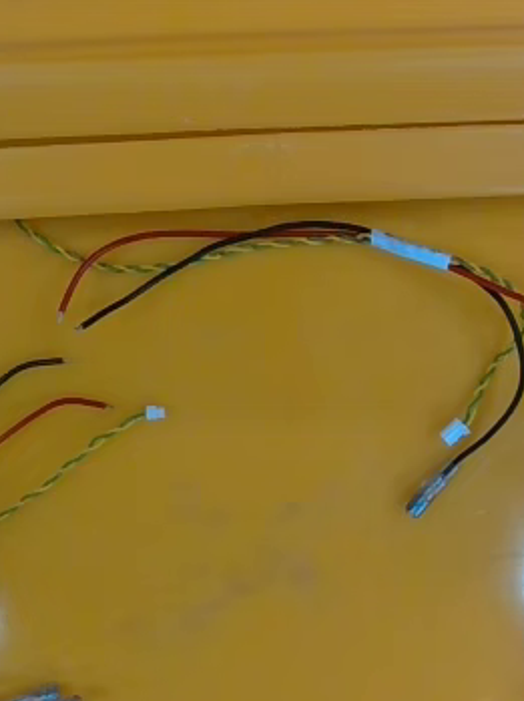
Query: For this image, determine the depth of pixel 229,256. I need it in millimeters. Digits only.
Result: 240
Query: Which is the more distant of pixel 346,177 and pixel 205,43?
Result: pixel 205,43
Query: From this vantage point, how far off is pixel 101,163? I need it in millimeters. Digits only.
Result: 167
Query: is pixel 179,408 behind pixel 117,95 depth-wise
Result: Yes
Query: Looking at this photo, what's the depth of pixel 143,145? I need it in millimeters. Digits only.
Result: 166
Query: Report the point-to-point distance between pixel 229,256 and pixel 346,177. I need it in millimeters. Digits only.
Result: 74
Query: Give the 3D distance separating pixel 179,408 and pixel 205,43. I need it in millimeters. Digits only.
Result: 110
